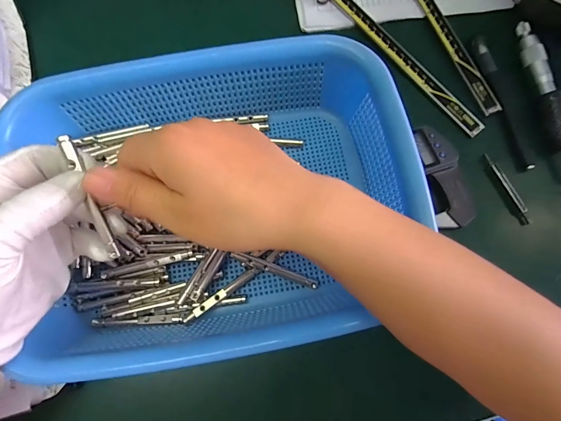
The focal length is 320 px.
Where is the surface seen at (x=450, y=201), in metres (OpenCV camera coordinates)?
(0.143, -0.008, 0.268)

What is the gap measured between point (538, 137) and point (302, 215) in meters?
0.27

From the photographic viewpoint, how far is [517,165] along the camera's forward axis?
287mm

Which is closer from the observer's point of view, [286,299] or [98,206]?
[98,206]

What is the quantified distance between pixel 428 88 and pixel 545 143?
4.37 inches

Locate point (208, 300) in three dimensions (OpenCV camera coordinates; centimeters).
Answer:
(-5.6, 7.0, 24.7)

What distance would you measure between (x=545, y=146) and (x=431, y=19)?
0.16 m

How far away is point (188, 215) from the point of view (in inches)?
6.11

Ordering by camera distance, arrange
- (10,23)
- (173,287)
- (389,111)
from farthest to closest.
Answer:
(10,23) → (173,287) → (389,111)

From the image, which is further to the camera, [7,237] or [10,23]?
[10,23]

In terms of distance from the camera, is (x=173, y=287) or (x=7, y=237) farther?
(x=173, y=287)

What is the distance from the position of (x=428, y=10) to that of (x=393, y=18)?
0.113 feet

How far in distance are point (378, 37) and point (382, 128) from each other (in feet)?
0.44

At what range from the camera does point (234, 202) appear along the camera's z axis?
15.0cm

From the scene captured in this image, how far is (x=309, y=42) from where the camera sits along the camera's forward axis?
0.23m

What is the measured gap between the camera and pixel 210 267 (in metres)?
0.26

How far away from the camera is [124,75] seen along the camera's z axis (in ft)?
0.79

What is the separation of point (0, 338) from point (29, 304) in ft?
0.07

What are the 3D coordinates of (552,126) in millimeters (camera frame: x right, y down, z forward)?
(236, -73, 277)

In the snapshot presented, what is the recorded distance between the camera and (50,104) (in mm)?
244

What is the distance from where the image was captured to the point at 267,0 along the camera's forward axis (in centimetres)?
35.5

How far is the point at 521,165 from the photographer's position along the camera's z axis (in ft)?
0.94

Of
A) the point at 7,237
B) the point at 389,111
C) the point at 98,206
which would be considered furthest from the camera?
the point at 389,111
